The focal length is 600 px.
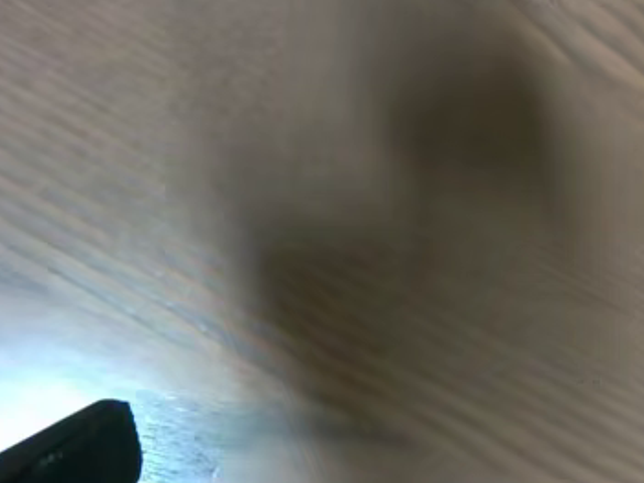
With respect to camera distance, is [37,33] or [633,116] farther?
[633,116]

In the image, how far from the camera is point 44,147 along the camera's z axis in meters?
0.227

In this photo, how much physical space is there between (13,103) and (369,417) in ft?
0.571

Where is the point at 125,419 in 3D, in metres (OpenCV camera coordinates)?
(-0.030, 0.028, 0.100)

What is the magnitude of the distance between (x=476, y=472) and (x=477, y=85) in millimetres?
164

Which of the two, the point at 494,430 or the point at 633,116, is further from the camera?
the point at 633,116

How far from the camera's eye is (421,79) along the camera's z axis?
25.1cm

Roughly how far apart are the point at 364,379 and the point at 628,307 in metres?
0.126

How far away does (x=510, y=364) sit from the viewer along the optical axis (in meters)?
0.244

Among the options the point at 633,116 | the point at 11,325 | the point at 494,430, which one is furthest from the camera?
the point at 633,116

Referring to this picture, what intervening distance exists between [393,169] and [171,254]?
92 mm

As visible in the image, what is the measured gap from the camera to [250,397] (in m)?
0.229

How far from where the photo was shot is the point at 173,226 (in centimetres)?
23.1

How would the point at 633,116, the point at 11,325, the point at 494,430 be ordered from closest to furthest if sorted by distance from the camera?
the point at 11,325 < the point at 494,430 < the point at 633,116

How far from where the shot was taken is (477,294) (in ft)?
0.804

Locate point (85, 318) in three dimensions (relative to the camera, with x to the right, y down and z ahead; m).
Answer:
(-0.082, 0.027, 0.223)

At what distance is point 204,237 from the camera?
23.2 cm

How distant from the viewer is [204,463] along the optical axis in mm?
224

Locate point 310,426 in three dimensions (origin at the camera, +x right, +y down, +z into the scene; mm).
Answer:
(-3, 70, 230)

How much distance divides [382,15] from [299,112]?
0.057 m

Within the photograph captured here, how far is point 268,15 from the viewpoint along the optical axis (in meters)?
0.244

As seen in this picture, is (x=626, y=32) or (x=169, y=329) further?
(x=626, y=32)

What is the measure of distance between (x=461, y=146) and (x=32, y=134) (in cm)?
16.4
